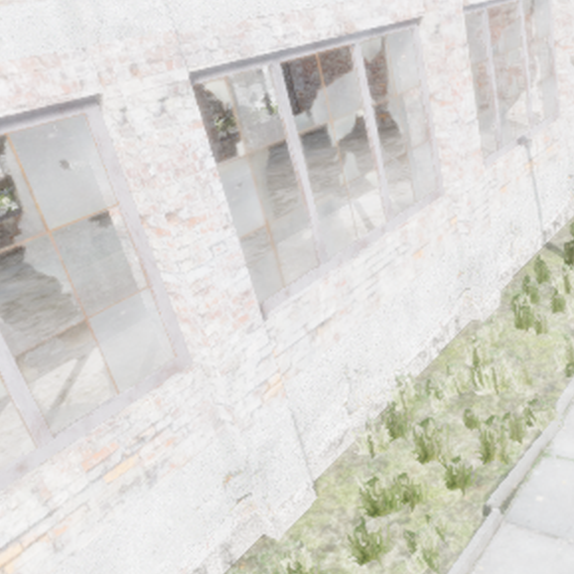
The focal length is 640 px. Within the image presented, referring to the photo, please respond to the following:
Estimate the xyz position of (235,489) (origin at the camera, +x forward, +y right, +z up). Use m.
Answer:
(5.80, -0.43, -1.85)

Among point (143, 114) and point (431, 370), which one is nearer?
point (143, 114)

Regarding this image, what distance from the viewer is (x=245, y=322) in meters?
5.50

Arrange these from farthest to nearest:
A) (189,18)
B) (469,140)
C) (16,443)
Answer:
(469,140)
(16,443)
(189,18)

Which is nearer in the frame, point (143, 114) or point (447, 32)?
point (143, 114)

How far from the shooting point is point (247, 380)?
18.2ft

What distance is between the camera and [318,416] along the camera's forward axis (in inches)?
259

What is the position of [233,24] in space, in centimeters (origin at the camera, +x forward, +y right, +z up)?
(548, -40, 216)

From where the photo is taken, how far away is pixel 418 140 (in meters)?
8.32

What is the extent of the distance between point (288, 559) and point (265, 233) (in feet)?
22.6

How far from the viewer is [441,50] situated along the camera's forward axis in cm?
759

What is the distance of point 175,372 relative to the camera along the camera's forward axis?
5.41 m

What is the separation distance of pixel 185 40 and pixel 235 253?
1.68 metres

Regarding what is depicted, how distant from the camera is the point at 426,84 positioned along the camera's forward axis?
25.9 ft

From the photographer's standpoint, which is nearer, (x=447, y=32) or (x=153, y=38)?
(x=153, y=38)

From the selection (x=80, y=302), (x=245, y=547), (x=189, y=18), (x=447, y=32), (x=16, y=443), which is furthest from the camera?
(x=80, y=302)

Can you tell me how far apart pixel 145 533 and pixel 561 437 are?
401cm

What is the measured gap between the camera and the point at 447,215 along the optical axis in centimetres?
825

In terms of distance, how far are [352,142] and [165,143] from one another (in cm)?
1388

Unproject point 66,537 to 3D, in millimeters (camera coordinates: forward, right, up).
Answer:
(4675, -1510, -1776)

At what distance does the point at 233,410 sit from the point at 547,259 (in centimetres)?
695

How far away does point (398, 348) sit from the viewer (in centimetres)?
759

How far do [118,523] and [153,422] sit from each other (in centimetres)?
78
